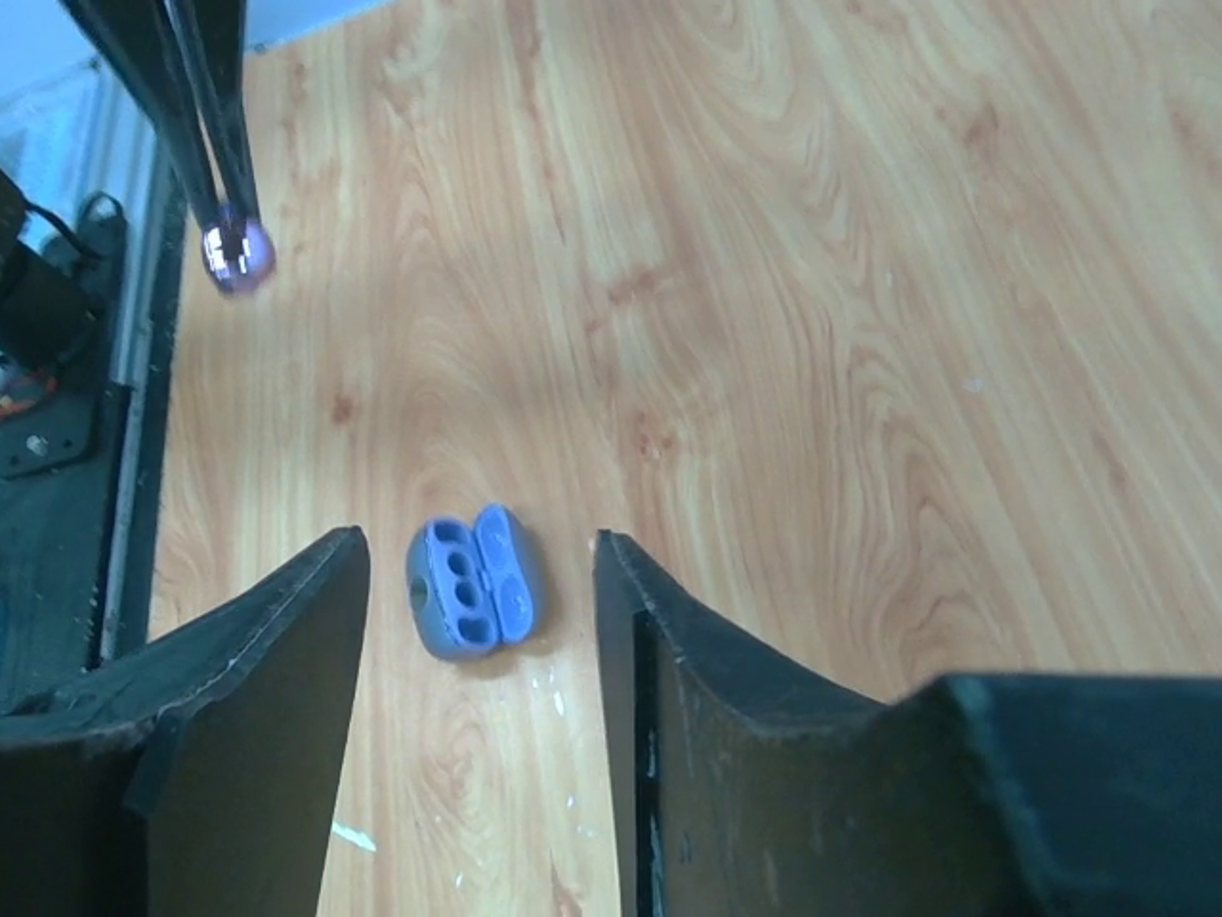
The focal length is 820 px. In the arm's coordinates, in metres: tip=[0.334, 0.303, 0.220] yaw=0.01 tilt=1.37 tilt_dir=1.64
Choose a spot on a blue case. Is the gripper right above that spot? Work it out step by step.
Blue case: at (470, 564)
Going straight down, the gripper lands at: (635, 732)
Offset right in the image ≈ -0.064 m
Offset up in the image ≈ 0.071 m
Image right, in the arm's axes = (cos(yaw), sin(yaw)) = (cos(0.01), sin(0.01)) = (1.000, 0.010)
Image up, in the arm's axes = (-sin(yaw), cos(yaw)) = (-0.010, 1.000)
Move = offset right × image right + offset up × image up = -0.064 × (1.000, 0.010) + 0.071 × (-0.010, 1.000) = (-0.065, 0.070) m
Goal = tip + move = (0.334, 0.303) + (-0.065, 0.070) = (0.269, 0.373) m
Length of the move = √((-0.065)² + 0.070²) = 0.096 m
Lined up (within 0.02 m)? 0.096 ≥ 0.02, so no
